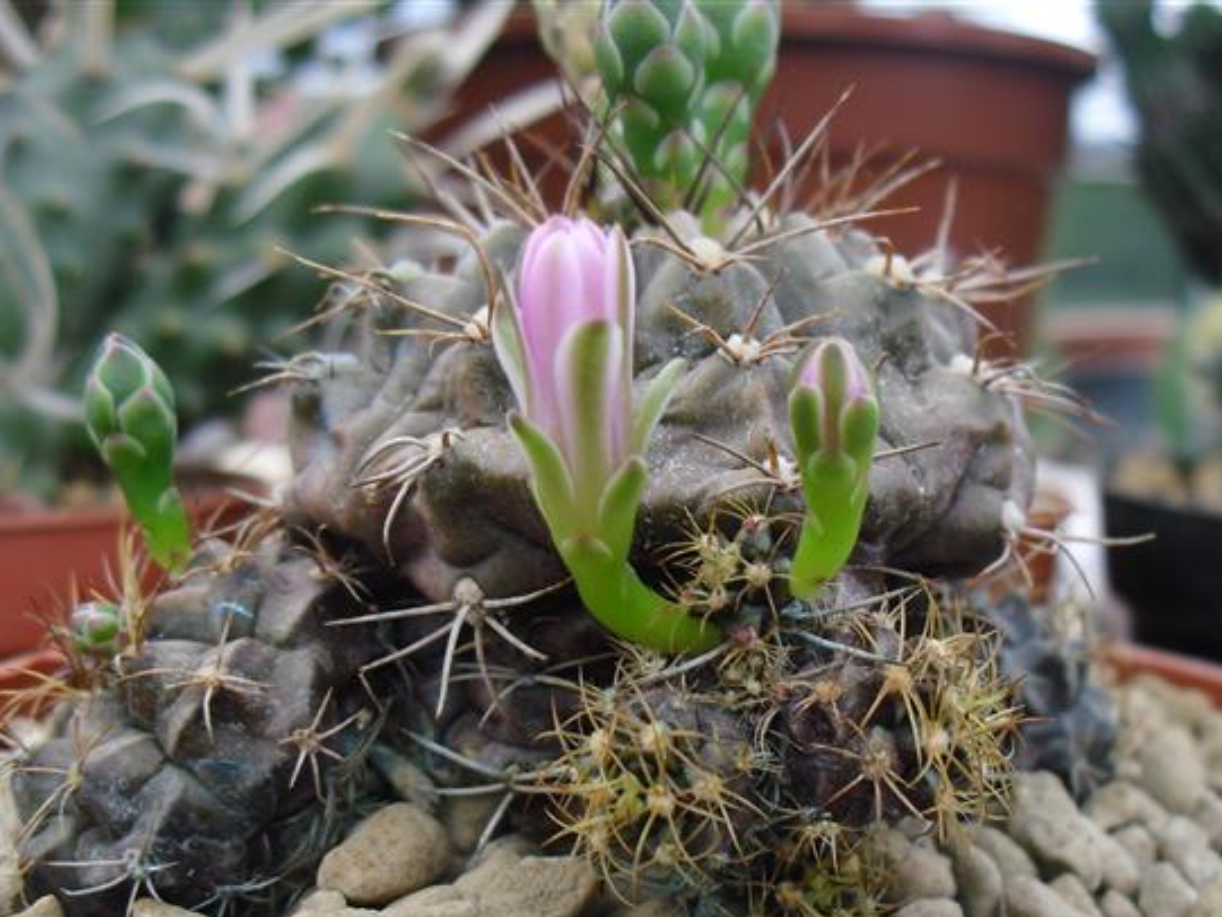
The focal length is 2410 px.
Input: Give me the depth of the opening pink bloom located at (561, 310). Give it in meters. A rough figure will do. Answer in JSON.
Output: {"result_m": 0.15}
